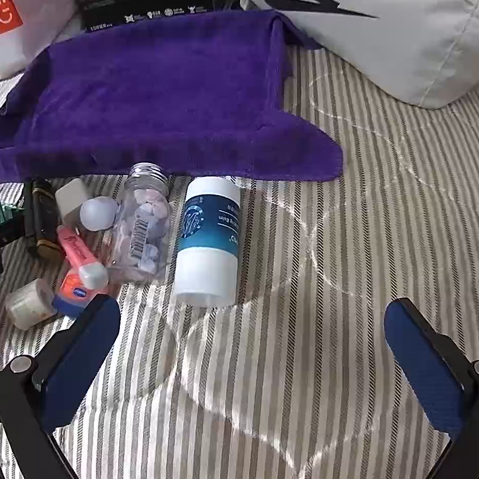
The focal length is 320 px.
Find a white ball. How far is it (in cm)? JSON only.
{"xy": [98, 212], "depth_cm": 19.8}
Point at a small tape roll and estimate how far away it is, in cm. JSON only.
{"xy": [29, 304], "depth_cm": 16.7}
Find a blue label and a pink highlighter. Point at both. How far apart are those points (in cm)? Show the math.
Blue label: at (209, 216), depth ≈ 18.1 cm
Pink highlighter: at (89, 267), depth ≈ 17.1 cm
Offset in the image plane ≈ 8.0 cm
Depth offset = 18.1 - 17.1 = 1.0 cm
Straight-line distance = √(offset in the image plane² + depth offset²) = √(8.0² + 1.0²) = 8.1 cm
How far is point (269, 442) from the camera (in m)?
0.14
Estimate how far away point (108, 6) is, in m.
0.36
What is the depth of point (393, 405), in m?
0.14
